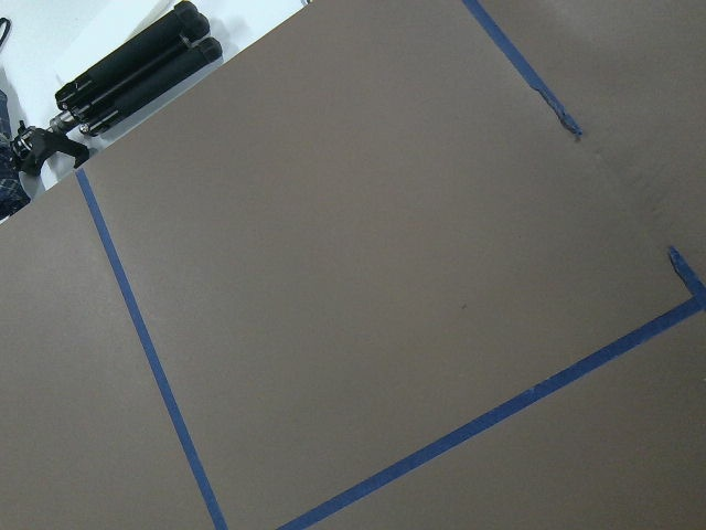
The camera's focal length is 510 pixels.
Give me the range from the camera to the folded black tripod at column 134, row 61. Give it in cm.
Roughly 59.4cm from the viewpoint.
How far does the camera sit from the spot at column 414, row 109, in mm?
It's 439mm away.
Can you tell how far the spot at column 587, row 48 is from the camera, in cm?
Somewhere near 41.0cm.
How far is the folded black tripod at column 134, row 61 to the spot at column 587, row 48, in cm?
Roughly 48.3cm in a straight line.
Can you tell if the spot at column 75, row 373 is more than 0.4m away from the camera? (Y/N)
Y
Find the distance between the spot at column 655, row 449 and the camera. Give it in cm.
Approximately 34.6cm.
